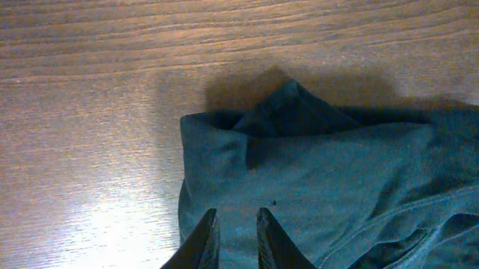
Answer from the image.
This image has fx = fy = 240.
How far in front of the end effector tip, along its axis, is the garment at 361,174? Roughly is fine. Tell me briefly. The axial distance from the jaws to the garment at 361,174 is 0.04m.
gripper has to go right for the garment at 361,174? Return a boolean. true
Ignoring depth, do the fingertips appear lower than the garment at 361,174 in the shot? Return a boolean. True.
